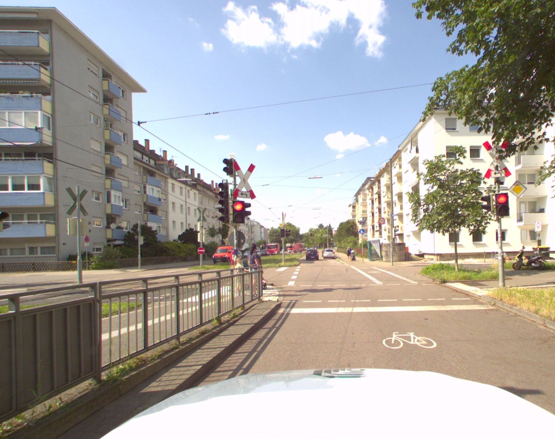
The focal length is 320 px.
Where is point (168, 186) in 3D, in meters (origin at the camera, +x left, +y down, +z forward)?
(17.32, -5.05, 57.94)

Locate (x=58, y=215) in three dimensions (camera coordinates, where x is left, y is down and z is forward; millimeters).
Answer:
(19236, -198, 33235)

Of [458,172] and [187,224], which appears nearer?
[458,172]

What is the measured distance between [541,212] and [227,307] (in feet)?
109

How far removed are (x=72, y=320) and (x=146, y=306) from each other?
39.5 inches

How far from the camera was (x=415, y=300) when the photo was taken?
7910 millimetres

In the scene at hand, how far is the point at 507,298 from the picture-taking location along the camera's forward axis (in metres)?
6.57

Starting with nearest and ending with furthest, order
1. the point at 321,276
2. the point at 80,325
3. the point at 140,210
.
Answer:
the point at 80,325
the point at 321,276
the point at 140,210

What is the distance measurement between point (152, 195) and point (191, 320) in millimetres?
49727

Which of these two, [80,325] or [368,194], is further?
[368,194]

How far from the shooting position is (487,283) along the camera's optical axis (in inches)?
417

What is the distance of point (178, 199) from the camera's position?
2424 inches

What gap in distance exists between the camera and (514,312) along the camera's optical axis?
19.5 feet

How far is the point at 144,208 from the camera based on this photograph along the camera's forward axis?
53.0 m

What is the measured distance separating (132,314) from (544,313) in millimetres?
6768

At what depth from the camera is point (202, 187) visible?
77.0 meters

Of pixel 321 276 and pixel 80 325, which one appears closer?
pixel 80 325

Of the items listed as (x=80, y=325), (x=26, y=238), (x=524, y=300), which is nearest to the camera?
(x=80, y=325)

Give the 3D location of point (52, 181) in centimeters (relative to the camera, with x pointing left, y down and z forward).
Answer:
(1972, -316, 3354)

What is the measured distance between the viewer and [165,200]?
5718 centimetres

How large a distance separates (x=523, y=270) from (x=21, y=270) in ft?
130

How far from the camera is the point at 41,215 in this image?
33754mm

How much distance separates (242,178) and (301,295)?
4.39 metres
